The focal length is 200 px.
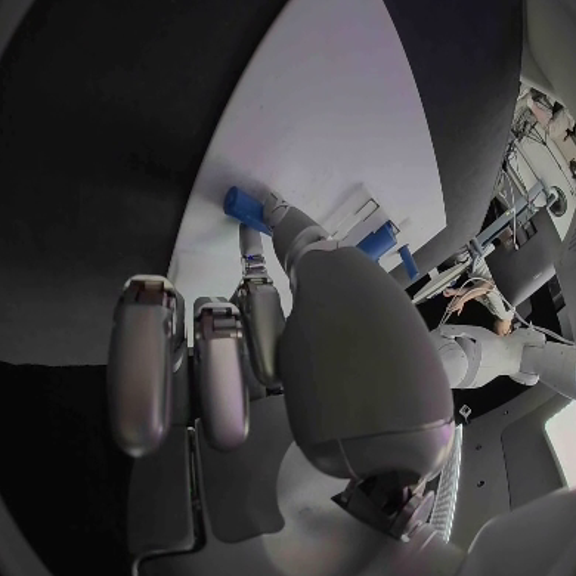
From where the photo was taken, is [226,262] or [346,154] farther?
[226,262]

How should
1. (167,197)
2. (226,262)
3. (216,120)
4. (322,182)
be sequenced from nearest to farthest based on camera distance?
1. (216,120)
2. (167,197)
3. (322,182)
4. (226,262)

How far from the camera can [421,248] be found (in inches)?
13.83

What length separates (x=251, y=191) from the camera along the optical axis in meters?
0.117

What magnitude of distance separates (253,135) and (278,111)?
1.6cm

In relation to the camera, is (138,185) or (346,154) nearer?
(138,185)

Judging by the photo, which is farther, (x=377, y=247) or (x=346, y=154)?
(x=377, y=247)

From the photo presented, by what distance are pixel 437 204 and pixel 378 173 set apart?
155mm

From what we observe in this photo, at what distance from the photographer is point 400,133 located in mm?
112

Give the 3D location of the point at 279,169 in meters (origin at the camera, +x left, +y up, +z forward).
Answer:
(0.005, 0.057, 0.110)

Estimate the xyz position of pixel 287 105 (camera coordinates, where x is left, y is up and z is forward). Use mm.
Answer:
(1, 71, 81)

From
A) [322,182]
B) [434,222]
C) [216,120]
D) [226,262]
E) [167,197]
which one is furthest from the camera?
[434,222]

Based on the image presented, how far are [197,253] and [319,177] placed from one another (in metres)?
0.100

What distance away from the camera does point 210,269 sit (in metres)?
0.164

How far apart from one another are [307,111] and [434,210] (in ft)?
0.801

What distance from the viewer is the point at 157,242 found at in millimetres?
125

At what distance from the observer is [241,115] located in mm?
78

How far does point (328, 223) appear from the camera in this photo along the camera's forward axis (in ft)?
0.553

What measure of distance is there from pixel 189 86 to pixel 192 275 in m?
0.123

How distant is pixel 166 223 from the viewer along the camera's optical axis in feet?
0.381

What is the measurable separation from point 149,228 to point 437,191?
0.294 metres

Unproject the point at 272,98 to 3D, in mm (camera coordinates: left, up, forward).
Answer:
(8, 70, 75)

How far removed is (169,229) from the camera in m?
0.121
